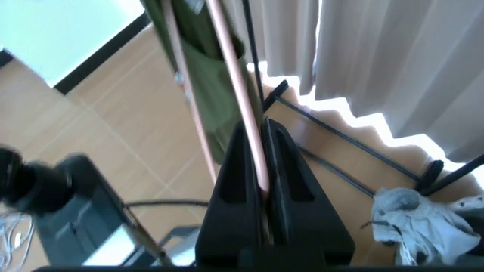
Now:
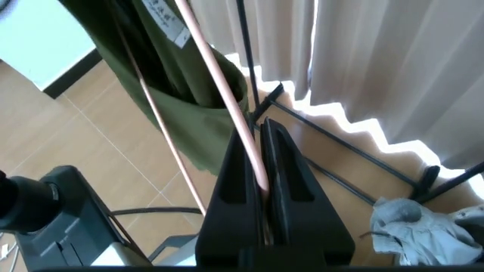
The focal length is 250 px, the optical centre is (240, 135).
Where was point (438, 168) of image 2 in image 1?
[441, 162]
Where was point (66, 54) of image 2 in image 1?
[76, 50]
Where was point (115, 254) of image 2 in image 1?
[125, 236]
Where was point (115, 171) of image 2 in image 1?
[123, 164]
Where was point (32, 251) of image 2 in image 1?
[47, 233]
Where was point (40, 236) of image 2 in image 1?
[55, 217]
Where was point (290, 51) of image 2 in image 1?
[294, 46]
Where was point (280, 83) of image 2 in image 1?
[285, 79]
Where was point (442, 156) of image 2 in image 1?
[446, 149]
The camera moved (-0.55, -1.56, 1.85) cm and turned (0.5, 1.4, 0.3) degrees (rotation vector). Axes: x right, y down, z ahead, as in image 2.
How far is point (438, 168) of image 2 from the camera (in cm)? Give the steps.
In image 1: (441, 162)
Lens distortion: small
With the camera's turn undone = (441, 162) rotated by (-0.5, -1.4, -0.3) degrees = (431, 163)
Parallax in x = 431 - 438 = -7 px, too small to triangulate
Estimated depth ≈ 91.7 cm
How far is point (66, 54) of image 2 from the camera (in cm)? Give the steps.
In image 1: (76, 50)
Lens distortion: small
With the camera's turn undone = (76, 50) rotated by (-0.5, -1.4, -0.3) degrees = (67, 52)
Parallax in y = 52 - 54 = -2 px, too small to triangulate
Estimated depth ≈ 157.2 cm
